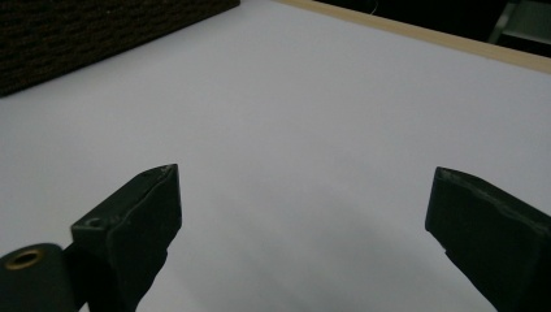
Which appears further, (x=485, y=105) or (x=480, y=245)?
(x=485, y=105)

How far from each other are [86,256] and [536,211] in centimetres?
10.2

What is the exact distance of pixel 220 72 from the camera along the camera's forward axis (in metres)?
0.35

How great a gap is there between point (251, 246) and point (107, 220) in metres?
0.14

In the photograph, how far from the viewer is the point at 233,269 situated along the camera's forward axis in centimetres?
18.2

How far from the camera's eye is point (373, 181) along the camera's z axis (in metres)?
0.22

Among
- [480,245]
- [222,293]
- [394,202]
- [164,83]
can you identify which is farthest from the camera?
[164,83]

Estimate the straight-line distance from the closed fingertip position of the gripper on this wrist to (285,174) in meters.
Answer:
0.12

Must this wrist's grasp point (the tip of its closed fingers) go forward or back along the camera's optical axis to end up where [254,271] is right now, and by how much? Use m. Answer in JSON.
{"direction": "forward", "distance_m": 0.068}

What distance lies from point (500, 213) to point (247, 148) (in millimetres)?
204

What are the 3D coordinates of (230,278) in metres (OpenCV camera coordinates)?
(-0.028, 0.078, 0.178)

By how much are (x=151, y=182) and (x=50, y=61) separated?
0.37 meters

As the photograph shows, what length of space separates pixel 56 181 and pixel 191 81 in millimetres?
170

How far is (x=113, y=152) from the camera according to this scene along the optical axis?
26.0 centimetres

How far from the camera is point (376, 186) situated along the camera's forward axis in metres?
0.22

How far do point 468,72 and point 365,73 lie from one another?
0.12 m

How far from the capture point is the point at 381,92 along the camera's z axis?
303 mm

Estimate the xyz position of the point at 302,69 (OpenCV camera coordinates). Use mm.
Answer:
(33, -105, 342)

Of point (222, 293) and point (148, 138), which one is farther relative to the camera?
point (148, 138)

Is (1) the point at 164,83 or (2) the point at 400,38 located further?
(2) the point at 400,38

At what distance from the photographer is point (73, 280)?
6.1 centimetres

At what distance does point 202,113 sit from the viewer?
0.958 ft

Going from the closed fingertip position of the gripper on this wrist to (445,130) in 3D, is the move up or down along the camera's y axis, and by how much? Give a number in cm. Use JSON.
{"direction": "up", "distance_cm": 3.0}

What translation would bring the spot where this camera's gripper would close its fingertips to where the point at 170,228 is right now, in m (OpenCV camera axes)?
(-0.040, 0.015, -0.029)

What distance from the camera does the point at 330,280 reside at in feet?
0.57

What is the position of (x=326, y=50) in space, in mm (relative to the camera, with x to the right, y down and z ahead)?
(68, -140, 374)

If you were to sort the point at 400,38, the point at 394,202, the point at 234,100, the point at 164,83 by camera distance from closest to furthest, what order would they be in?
the point at 394,202
the point at 234,100
the point at 164,83
the point at 400,38
